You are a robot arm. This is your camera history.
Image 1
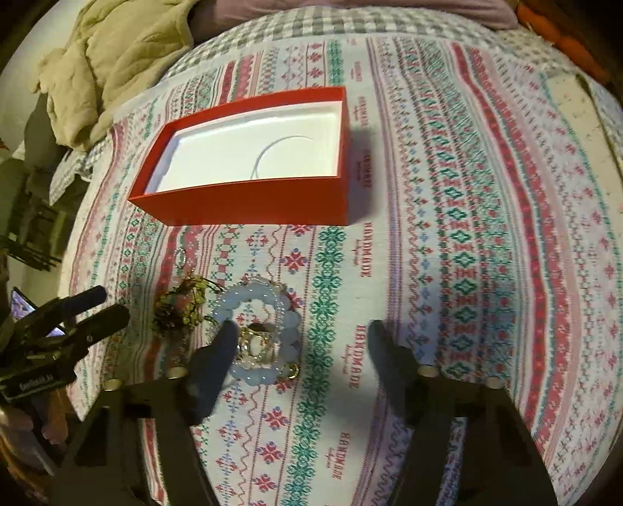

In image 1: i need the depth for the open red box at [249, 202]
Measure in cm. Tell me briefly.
16cm, roughly.
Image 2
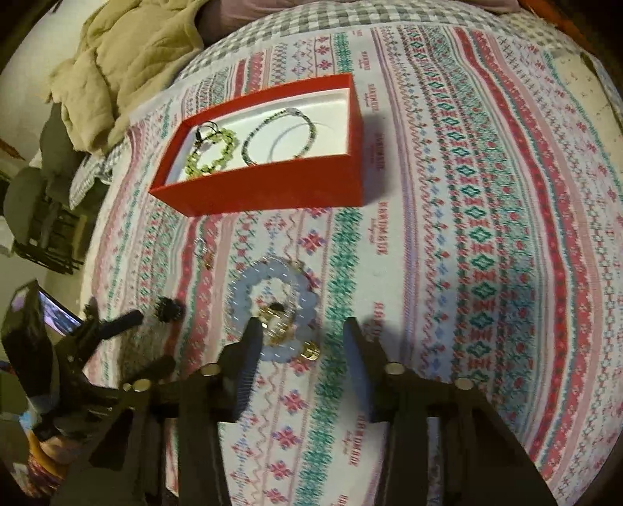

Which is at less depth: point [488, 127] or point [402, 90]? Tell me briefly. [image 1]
Pretty sure it's point [488, 127].
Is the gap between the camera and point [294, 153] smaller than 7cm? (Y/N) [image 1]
N.
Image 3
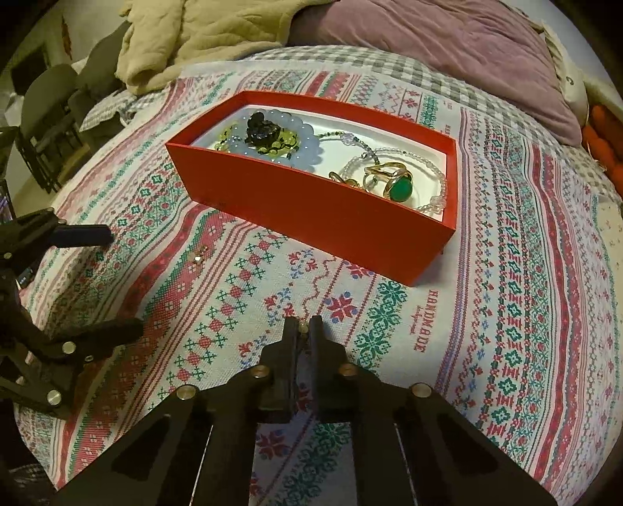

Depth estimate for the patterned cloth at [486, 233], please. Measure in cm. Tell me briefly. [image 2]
That's 13cm.
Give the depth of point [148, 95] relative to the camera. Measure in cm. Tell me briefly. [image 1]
Its depth is about 30cm.
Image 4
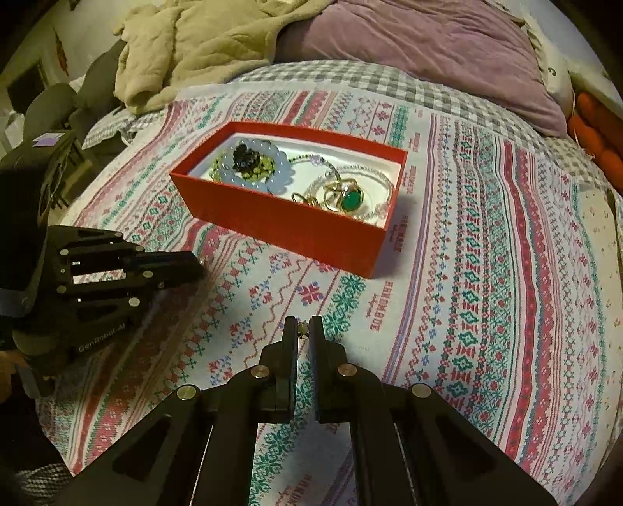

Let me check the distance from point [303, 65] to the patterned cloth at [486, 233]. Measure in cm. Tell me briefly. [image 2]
Straight line: 28cm.
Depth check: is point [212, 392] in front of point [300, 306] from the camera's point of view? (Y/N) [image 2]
Y.
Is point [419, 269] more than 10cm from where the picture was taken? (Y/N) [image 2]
Y.
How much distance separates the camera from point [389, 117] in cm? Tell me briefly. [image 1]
Looks like 19cm.
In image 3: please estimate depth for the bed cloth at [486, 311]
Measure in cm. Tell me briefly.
It's roughly 12cm from the lens.
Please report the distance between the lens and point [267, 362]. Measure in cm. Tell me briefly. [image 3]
Roughly 8cm from the viewpoint.
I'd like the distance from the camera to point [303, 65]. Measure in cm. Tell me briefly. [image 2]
Roughly 23cm from the viewpoint.
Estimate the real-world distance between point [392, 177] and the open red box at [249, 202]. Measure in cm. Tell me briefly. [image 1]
I'd say 11cm.
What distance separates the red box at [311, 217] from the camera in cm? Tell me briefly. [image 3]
Estimated at 13cm.
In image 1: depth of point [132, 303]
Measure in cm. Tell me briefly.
It's about 20cm away.
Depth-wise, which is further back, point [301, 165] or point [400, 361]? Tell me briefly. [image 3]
Point [301, 165] is the more distant one.
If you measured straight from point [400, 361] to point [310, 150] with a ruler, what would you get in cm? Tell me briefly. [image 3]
Around 14cm.
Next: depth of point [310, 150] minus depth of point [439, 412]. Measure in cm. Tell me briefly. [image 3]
Roughly 10cm farther from the camera.
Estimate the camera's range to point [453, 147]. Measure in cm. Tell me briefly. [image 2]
It's 15cm away.
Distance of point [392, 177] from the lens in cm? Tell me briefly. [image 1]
Somewhere near 18cm.
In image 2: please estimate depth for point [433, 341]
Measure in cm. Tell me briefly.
Estimated at 13cm.
